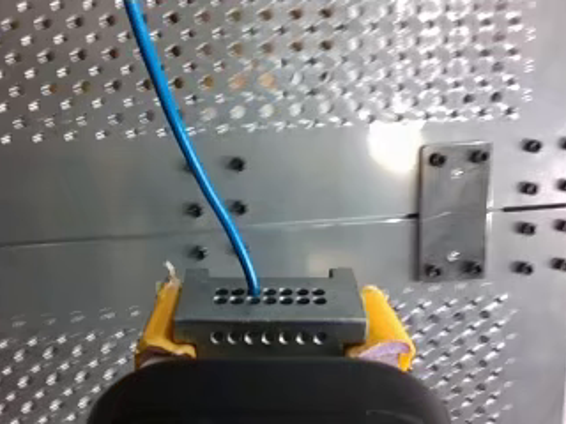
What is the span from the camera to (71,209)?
355mm

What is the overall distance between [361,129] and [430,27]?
0.264 feet

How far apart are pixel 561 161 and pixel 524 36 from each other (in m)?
0.094

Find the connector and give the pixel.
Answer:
[271,310]

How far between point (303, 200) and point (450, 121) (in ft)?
0.382

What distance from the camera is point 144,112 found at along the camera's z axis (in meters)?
0.351

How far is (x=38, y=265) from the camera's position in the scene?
359mm

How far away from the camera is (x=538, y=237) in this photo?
1.324 ft

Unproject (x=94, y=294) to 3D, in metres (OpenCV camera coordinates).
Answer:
(-0.132, 0.058, 0.368)

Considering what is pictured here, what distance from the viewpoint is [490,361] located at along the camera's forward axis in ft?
1.370

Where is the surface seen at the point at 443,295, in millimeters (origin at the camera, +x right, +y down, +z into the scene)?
(120, 63, 403)

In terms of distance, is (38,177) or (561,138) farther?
(561,138)

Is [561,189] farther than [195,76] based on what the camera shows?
Yes

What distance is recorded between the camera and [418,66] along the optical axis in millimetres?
370

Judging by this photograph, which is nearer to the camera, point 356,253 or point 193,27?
point 193,27

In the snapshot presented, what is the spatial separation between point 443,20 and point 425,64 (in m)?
0.030

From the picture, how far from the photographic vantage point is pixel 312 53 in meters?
0.359

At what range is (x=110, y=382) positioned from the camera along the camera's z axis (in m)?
0.381
